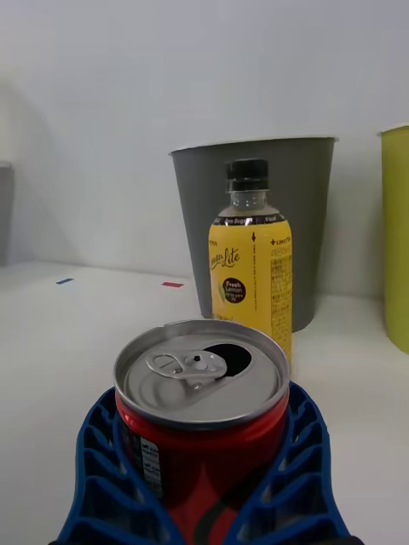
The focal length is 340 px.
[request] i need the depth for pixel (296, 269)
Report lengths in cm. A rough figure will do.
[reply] Maybe 39 centimeters.
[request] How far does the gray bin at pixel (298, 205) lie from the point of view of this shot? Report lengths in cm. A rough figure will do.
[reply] I'd estimate 36 centimeters.
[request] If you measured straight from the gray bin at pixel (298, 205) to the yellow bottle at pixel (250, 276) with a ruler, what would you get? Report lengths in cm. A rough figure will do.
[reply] The distance is about 16 centimeters.
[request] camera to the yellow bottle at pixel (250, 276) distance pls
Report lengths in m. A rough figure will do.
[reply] Close to 0.24 meters.
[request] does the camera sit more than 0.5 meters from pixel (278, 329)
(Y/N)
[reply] N
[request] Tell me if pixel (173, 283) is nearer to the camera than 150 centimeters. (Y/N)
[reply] Y
